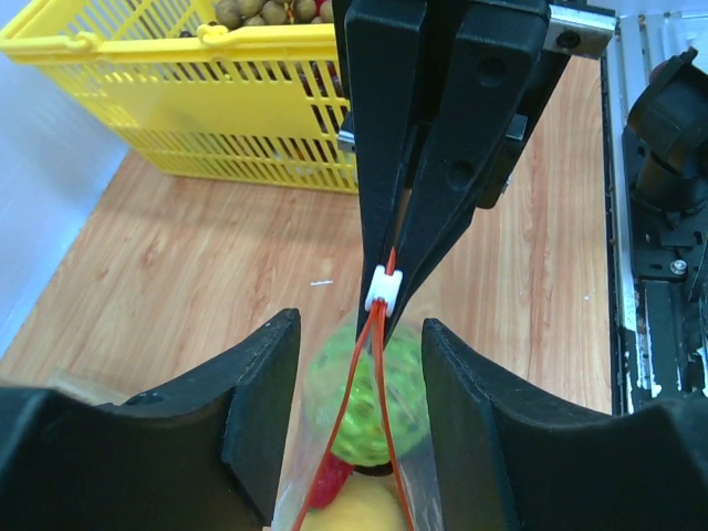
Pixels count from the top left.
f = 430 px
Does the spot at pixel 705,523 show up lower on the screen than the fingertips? yes
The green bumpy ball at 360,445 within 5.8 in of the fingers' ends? yes
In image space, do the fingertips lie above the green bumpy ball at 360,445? yes
